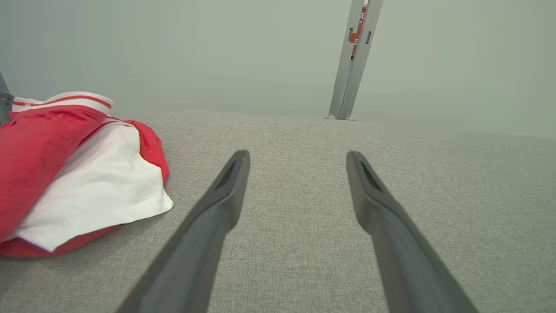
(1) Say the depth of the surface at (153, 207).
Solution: 23.4 cm
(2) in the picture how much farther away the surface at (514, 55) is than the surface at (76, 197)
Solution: 45.7 cm
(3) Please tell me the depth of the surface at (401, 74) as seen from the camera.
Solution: 69.6 cm
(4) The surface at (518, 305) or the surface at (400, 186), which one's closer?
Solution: the surface at (518, 305)
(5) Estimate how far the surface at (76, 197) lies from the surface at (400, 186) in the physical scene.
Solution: 33.1 cm
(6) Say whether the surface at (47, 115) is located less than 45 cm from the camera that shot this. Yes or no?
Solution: yes
